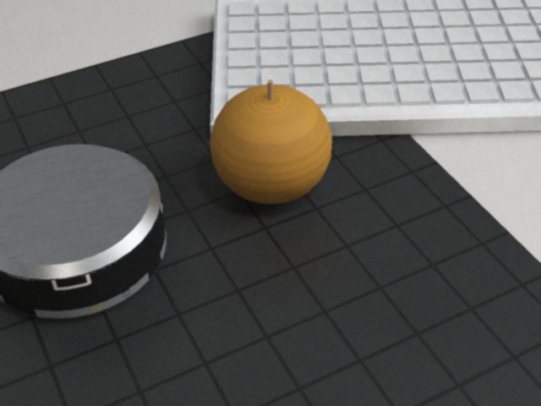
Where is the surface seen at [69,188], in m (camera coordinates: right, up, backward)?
(-0.091, 0.007, -0.352)

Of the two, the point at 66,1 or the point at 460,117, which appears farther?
the point at 66,1

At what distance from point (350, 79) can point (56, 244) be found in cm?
19.7

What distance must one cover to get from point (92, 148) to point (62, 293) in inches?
3.09

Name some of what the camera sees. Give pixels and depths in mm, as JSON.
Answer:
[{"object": "can", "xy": [77, 231], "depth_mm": 333}]

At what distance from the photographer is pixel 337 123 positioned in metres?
0.422

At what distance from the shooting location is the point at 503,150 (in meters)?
0.422

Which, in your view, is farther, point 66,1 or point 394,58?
point 66,1

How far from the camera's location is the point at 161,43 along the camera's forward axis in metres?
0.501

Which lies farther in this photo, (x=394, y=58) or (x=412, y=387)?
(x=394, y=58)

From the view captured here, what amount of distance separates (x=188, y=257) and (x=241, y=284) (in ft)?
0.101

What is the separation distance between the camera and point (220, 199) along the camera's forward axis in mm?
397

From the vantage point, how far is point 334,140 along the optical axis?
429mm

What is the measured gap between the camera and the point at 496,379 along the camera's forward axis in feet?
1.046

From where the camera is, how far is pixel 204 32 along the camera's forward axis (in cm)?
50.9

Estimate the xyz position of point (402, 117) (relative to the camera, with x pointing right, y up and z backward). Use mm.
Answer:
(72, 46, -422)

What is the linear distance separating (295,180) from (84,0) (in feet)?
0.855

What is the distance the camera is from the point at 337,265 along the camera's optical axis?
0.364 metres
